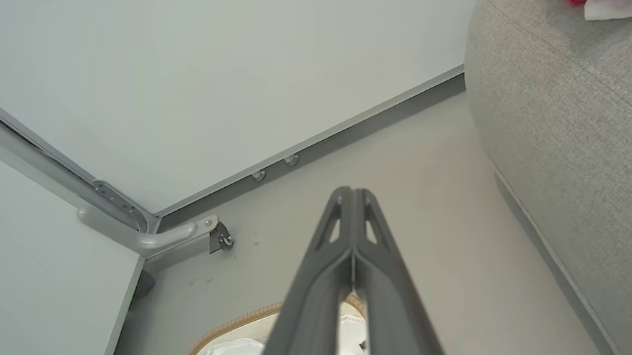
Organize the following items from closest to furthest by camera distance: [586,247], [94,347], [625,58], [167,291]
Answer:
[625,58]
[586,247]
[94,347]
[167,291]

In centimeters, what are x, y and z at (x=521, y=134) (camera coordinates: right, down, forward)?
(18.6, -3.8, 30.1)

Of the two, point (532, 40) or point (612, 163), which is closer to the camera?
point (612, 163)

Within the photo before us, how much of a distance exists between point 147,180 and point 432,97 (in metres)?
0.71

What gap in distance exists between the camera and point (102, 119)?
75.2 cm

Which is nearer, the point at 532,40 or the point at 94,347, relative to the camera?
the point at 532,40

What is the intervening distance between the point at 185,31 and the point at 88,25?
16.3 centimetres

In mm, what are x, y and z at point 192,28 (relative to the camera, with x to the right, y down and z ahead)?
(-220, -268, 634)

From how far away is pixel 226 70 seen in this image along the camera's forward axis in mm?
692

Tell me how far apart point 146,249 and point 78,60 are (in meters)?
0.42

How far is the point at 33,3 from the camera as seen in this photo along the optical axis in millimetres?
588

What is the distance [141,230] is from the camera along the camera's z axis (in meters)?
0.92

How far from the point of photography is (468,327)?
464 mm

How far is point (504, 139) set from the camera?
34.9 cm

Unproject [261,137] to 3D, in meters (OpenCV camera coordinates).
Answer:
(-0.123, -0.091, 0.804)

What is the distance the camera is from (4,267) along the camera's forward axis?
59.9 centimetres

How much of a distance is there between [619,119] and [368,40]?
1.713ft

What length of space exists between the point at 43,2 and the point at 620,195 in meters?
0.81

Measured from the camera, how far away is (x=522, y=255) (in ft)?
1.58

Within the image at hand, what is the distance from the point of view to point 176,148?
0.81 meters

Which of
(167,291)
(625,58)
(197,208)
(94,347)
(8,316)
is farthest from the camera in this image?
(197,208)

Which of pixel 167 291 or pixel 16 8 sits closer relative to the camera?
pixel 16 8

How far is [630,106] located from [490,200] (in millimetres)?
388
